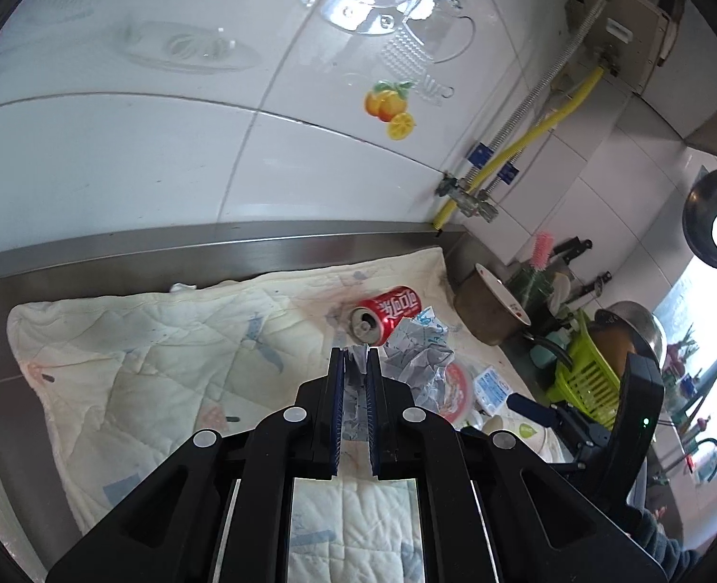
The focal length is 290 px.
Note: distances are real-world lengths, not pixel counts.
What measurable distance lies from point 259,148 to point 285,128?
27 millimetres

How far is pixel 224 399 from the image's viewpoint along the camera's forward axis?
9.48 inches

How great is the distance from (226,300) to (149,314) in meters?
0.079

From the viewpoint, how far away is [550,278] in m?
0.763

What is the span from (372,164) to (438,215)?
0.946 feet

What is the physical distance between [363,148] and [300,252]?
13.4 cm

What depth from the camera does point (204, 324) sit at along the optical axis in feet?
0.828

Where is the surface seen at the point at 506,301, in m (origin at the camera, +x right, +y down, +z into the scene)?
(0.358, 0.025, 0.644)

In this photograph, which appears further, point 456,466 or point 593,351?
point 593,351

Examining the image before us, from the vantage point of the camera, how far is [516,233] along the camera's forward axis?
65.5 centimetres

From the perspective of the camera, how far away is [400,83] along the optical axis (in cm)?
24.1

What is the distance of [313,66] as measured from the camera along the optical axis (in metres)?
0.175

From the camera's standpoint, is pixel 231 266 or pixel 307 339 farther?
pixel 307 339

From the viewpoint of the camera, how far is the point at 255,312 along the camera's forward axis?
30.8cm

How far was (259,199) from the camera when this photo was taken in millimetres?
254

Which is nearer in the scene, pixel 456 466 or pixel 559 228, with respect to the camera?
pixel 456 466

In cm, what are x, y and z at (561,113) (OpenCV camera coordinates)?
(37.2, -31.8, 36.1)

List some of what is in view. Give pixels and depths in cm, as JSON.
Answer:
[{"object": "quilted cloth", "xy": [163, 347], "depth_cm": 22.7}, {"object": "green basket", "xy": [586, 371], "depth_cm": 51.4}, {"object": "crumpled white-and-blue paper", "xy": [417, 352], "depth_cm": 14.7}]
